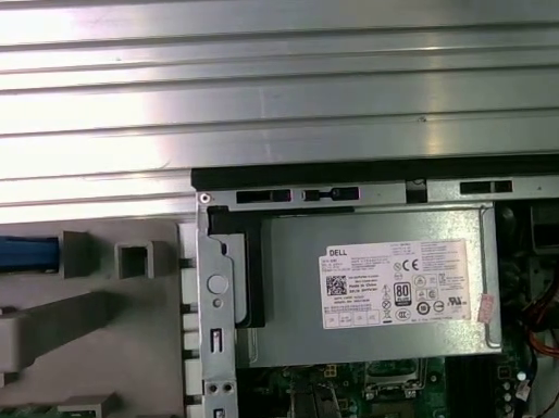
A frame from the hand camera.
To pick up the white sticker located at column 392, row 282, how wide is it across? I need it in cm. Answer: 4.2 centimeters or so.
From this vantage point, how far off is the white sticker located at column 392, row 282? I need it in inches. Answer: Looks like 8.7 inches.
